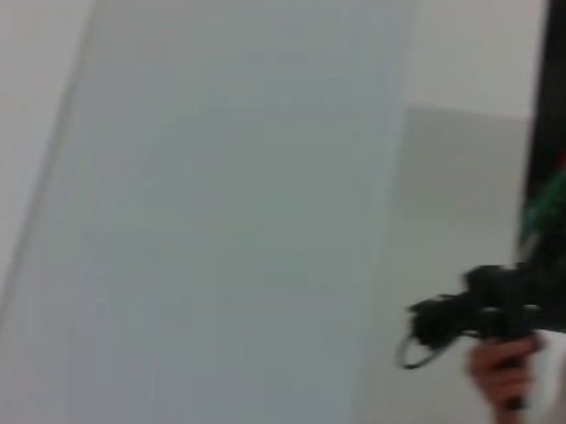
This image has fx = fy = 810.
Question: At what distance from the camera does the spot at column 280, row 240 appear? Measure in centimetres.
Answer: Maybe 87.5 centimetres.

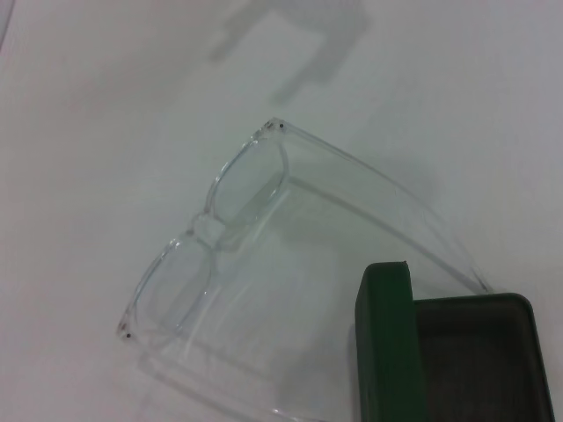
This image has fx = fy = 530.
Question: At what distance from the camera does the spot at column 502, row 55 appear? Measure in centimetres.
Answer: Maybe 42.8 centimetres.

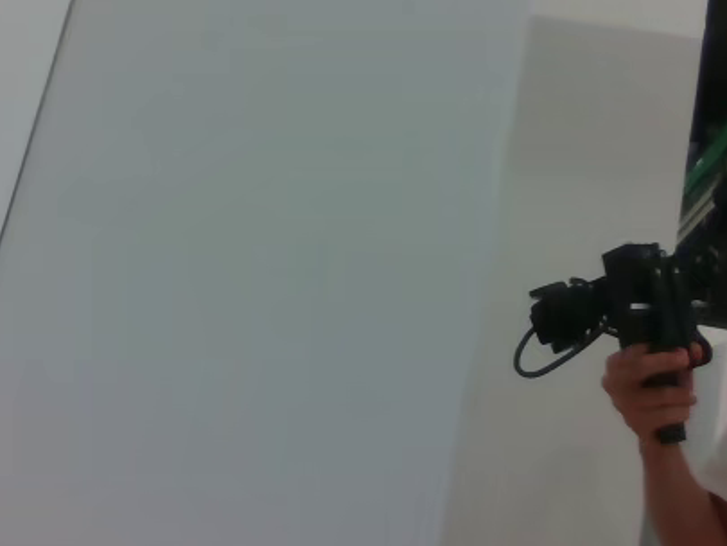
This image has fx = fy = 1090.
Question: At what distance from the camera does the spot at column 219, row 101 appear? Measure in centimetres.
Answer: Maybe 88.9 centimetres.

